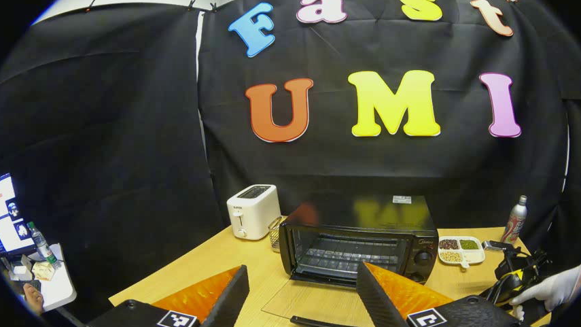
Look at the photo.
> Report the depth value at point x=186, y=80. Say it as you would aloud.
eighty-eight centimetres
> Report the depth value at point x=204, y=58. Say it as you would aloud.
ninety-one centimetres
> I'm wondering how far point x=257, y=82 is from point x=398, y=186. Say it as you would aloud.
seventy-three centimetres
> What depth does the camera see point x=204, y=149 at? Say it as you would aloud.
ninety-seven centimetres
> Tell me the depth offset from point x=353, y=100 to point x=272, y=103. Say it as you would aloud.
eleven centimetres
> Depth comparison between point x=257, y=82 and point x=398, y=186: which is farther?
point x=257, y=82
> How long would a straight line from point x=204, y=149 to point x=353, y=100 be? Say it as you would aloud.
seventy centimetres
